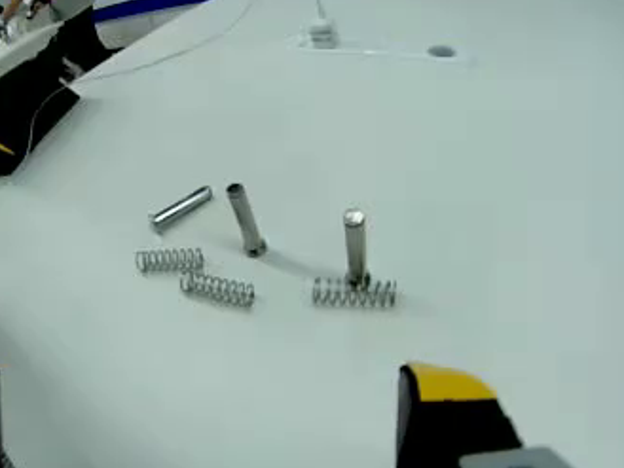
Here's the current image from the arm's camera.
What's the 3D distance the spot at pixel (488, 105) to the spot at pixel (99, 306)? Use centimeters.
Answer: Roughly 40.4 centimeters.
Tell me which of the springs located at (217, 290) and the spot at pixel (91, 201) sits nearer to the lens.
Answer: The springs located at (217, 290).
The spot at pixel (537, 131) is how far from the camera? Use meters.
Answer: Roughly 0.331 meters.
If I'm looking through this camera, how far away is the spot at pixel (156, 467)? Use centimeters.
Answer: Roughly 18.2 centimeters.
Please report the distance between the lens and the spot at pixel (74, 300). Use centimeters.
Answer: Roughly 27.2 centimeters.
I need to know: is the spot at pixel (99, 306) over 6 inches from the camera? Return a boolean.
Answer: True
